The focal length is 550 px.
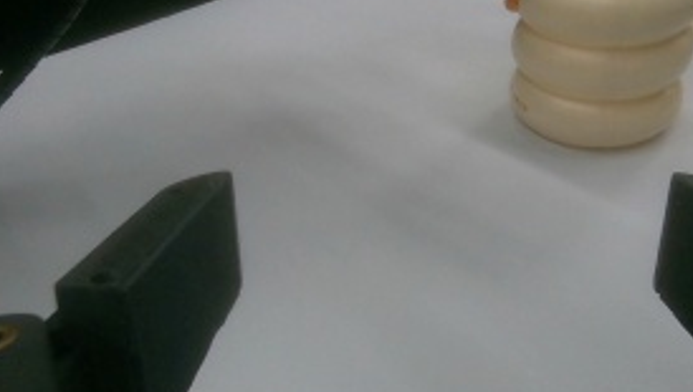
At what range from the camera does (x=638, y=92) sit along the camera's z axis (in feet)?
0.927

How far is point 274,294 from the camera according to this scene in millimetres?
268

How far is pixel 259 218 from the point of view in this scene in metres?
0.312

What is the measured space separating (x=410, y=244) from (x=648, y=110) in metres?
0.156

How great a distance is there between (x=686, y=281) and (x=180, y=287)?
81 millimetres

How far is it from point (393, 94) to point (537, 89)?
0.375 ft

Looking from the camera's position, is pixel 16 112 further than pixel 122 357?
Yes

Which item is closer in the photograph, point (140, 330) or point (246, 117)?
point (140, 330)

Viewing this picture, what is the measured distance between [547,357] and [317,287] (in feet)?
0.355

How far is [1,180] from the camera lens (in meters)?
0.373

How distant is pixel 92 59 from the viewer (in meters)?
0.504

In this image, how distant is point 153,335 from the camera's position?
71 millimetres

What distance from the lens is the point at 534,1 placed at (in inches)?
11.03

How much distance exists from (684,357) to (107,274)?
22.2cm

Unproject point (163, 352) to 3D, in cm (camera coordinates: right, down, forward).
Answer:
(-2.3, 2.0, 7.4)

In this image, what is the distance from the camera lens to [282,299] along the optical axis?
10.41 inches

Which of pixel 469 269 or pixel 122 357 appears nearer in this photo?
pixel 122 357

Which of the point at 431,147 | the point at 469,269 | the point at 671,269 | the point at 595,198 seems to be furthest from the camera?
the point at 431,147

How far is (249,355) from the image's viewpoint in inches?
9.61

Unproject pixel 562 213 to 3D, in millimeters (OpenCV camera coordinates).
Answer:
(113, 9, 279)

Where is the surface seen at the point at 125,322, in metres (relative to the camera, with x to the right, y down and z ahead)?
(-0.025, 0.014, 0.067)

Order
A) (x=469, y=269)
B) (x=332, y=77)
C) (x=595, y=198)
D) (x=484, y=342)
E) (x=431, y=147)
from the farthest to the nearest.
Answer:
(x=332, y=77) > (x=431, y=147) > (x=595, y=198) > (x=469, y=269) > (x=484, y=342)

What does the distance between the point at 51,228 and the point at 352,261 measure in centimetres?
17.9
